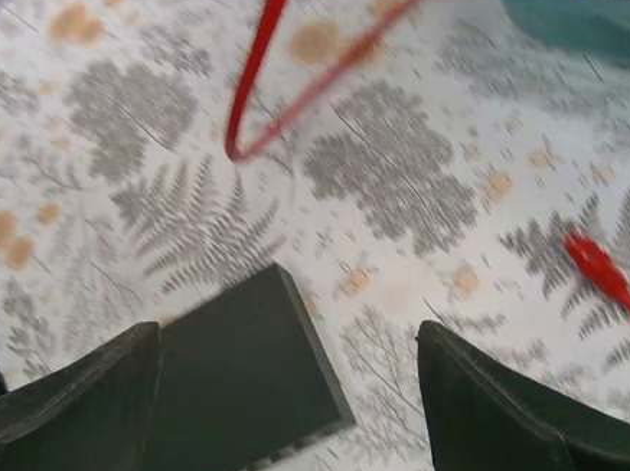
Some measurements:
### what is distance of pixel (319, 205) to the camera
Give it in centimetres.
It's roughly 36.1 centimetres from the lens.

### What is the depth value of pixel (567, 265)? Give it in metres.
It's 0.293 metres away.

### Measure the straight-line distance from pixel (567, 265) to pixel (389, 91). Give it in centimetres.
Looks like 15.8 centimetres.

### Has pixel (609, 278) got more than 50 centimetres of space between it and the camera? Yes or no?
no

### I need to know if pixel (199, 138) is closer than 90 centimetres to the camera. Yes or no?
yes

